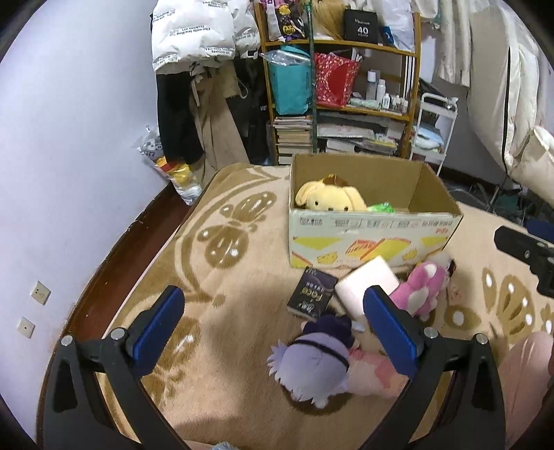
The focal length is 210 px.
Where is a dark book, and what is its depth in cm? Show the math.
Location: (312, 294)
Edge pixels: (296, 286), (329, 303)
Span in the image = √((329 - 296)² + (303 - 286)²) = 37 px
Actual span ≈ 4.7 cm
Distance from the camera = focal length · actual span / span in the image = 210 · 4.7 / 37 = 26.7 cm
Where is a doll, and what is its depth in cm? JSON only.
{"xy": [312, 367], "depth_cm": 15.9}
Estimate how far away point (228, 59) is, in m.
0.59
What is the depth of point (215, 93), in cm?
81.8
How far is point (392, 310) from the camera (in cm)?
7.9
